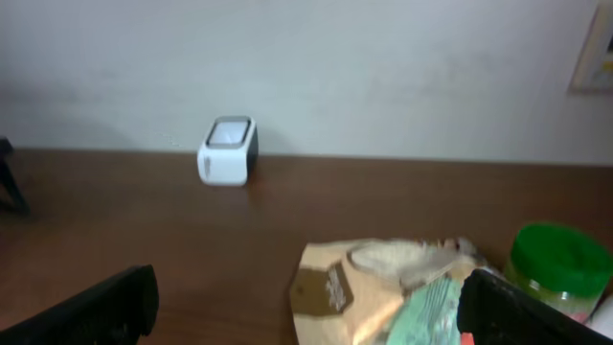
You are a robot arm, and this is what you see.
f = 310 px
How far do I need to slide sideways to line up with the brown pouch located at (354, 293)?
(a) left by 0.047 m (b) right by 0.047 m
b

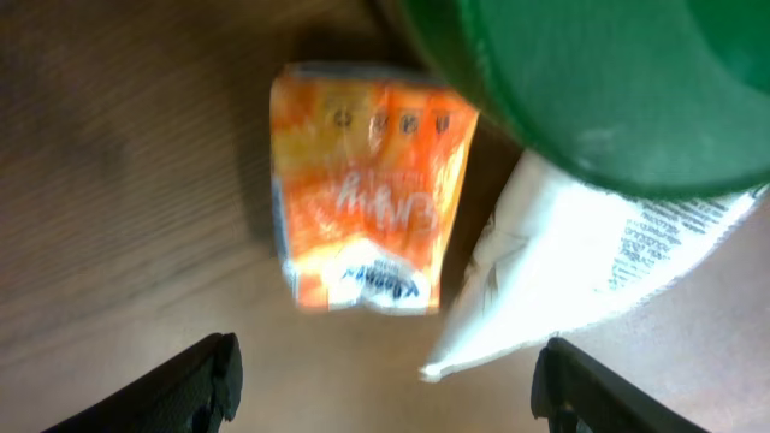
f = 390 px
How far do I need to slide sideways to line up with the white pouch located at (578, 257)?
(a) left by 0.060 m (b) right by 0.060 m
b

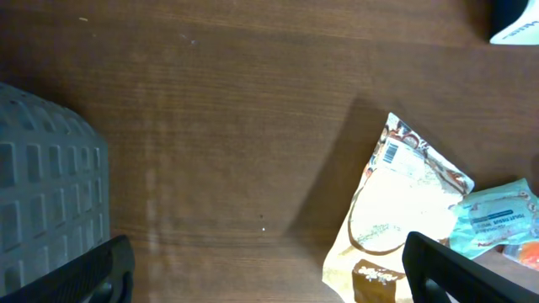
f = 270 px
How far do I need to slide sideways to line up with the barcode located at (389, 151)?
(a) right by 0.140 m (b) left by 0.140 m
a

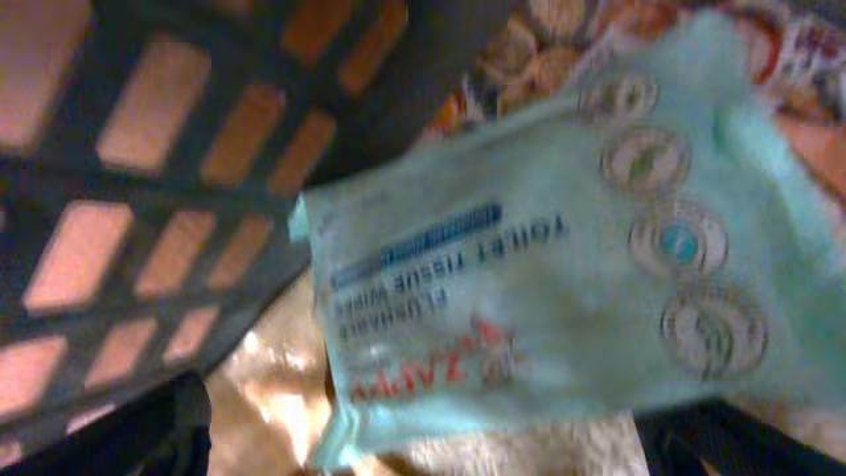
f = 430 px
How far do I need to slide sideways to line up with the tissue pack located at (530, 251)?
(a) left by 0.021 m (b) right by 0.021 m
b

